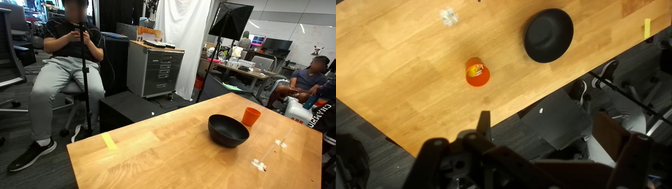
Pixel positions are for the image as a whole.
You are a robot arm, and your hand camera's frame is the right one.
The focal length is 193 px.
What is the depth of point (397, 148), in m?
1.650
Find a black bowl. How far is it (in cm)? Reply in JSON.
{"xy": [548, 35], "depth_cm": 66.9}
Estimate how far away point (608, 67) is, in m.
1.765
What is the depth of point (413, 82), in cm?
62.9
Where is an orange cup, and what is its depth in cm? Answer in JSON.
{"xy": [479, 80], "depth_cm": 62.0}
